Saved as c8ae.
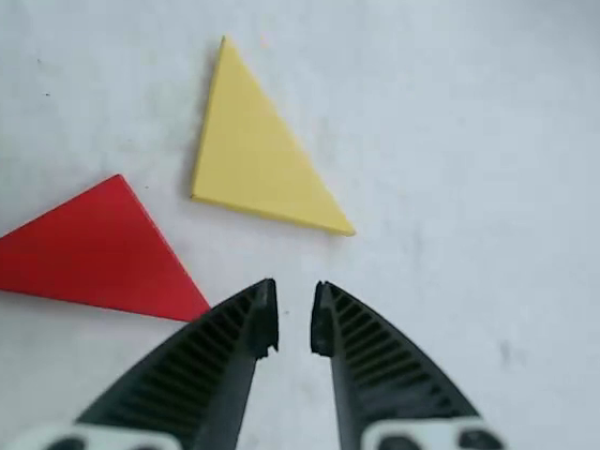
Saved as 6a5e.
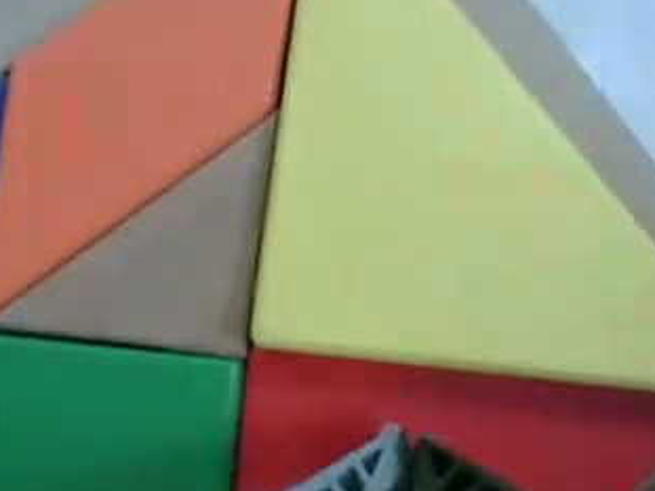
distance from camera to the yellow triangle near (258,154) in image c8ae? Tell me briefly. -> Approximately 0.191 meters.
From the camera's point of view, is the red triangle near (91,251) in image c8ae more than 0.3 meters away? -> nope
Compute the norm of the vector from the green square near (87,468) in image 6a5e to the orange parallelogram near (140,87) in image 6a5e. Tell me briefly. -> About 0.051 meters.
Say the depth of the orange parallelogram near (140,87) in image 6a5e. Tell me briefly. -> The camera is 0.131 meters from the orange parallelogram near (140,87) in image 6a5e.
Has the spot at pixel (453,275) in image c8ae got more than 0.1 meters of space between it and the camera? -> yep
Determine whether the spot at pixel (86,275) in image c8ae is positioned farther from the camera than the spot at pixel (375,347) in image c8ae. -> yep
